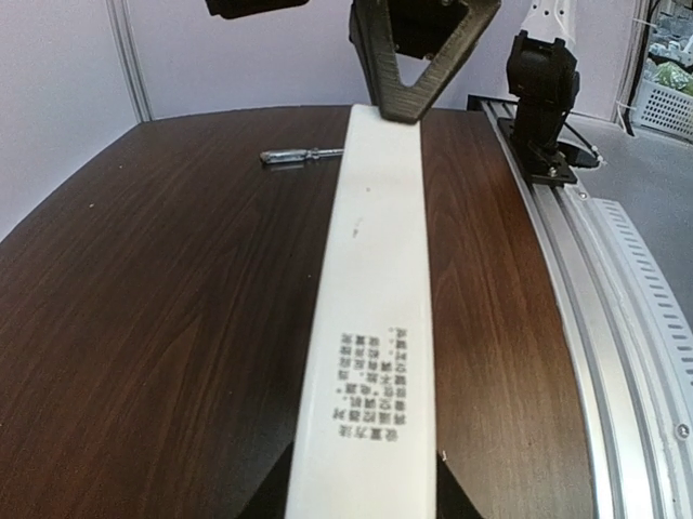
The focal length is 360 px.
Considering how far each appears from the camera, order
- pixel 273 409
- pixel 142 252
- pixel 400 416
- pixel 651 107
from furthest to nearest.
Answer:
pixel 651 107
pixel 142 252
pixel 273 409
pixel 400 416

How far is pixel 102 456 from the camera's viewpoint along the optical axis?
173 millimetres

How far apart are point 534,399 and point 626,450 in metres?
0.072

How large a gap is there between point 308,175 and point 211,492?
33.3 cm

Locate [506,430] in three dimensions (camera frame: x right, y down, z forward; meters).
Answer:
(0.087, 0.092, 0.185)

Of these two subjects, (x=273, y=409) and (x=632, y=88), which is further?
(x=632, y=88)

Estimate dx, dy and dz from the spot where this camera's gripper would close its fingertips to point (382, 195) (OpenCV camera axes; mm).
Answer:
(7, -76, 19)

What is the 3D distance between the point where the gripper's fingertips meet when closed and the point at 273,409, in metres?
0.124

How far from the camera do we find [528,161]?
1.313 feet

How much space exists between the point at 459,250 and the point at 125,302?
29.1cm

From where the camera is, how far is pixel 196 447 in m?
0.184

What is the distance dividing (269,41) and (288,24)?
0.167 ft

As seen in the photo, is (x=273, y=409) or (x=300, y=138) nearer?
(x=273, y=409)

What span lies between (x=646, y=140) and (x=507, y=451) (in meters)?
0.670

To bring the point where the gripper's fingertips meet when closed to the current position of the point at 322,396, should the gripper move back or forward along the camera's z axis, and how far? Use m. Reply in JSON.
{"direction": "back", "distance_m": 0.017}

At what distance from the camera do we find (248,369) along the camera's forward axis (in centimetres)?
22.4

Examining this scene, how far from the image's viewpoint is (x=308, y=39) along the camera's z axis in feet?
1.863

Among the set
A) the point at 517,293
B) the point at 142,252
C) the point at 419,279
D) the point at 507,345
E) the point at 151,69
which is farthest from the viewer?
the point at 151,69

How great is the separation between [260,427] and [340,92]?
60.6 centimetres

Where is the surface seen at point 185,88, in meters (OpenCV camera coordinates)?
(-0.361, -0.387, 0.653)

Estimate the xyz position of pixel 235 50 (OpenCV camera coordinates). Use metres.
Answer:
(-0.233, -0.426, 0.594)

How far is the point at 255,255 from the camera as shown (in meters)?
0.306

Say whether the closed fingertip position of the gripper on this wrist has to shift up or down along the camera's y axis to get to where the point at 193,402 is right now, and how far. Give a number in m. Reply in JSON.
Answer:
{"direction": "down", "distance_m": 0.031}

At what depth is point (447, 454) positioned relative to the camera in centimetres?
17.9

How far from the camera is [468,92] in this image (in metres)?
0.602

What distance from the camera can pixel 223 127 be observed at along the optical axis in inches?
22.09
